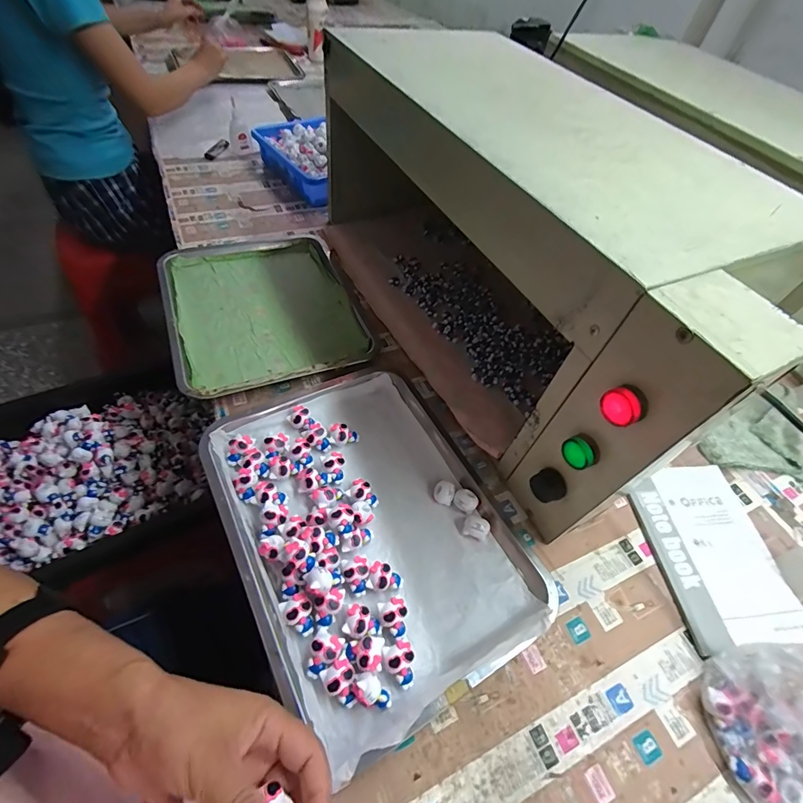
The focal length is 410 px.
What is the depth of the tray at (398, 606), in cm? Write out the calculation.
Endpoints: (211, 427), (420, 720)
Real size ~ 37.5 cm
Apparent size = sqrt((420 - 211)**2 + (720 - 427)**2) = 360 px
Distance = focal length * real size / apparent size = 410 * 37.5 / 360 = 42.7 cm
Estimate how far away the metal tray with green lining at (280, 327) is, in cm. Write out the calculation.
Endpoints: (169, 340), (354, 303)
Real size ~ 28.3 cm
Apparent size = sqrt((354 - 169)**2 + (340 - 303)**2) = 189 px
Distance = focal length * real size / apparent size = 410 * 28.3 / 189 = 61.4 cm
